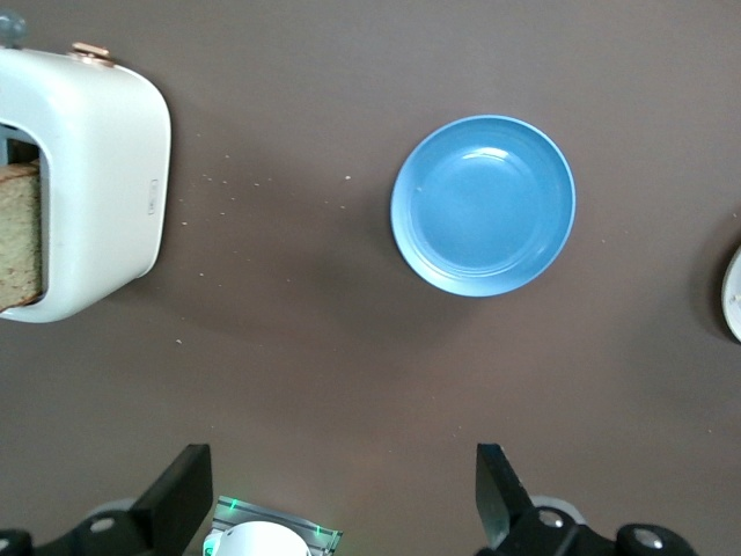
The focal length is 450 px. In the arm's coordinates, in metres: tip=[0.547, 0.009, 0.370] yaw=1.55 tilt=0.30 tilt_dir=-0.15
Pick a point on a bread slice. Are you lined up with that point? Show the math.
Bread slice: pixel (17, 233)
Where the gripper would land: (377, 213)
Offset right in the picture ≈ -0.278 m
Offset up in the picture ≈ 0.029 m, ignoring height (the point only appears below the landing spot because of the viewpoint)
Picture right, in the arm's axes = (cos(yaw), sin(yaw)) = (cos(1.55), sin(1.55)) = (0.021, 1.000)
Picture up, in the arm's axes = (-sin(yaw), cos(yaw)) = (-1.000, 0.021)
Move = offset right × picture right + offset up × picture up = -0.278 × (0.021, 1.000) + 0.029 × (-1.000, 0.021) = (-0.035, -0.277) m
New position = tip + move = (0.547, 0.009) + (-0.035, -0.277) = (0.512, -0.268) m
Length of the move = √((-0.035)² + (-0.277)²) = 0.279 m
Lined up (within 0.02 m)? 0.279 ≥ 0.02, so no
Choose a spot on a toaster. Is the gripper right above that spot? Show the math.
Toaster: pixel (97, 174)
Where the gripper would land: (377, 213)
Offset right in the picture ≈ -0.226 m
Offset up in the picture ≈ 0.069 m
Picture right, in the arm's axes = (cos(yaw), sin(yaw)) = (cos(1.55), sin(1.55)) = (0.021, 1.000)
Picture up, in the arm's axes = (-sin(yaw), cos(yaw)) = (-1.000, 0.021)
Move = offset right × picture right + offset up × picture up = -0.226 × (0.021, 1.000) + 0.069 × (-1.000, 0.021) = (-0.074, -0.225) m
New position = tip + move = (0.547, 0.009) + (-0.074, -0.225) = (0.473, -0.216) m
Length of the move = √((-0.074)² + (-0.225)²) = 0.237 m
Lined up (within 0.02 m)? 0.237 ≥ 0.02, so no
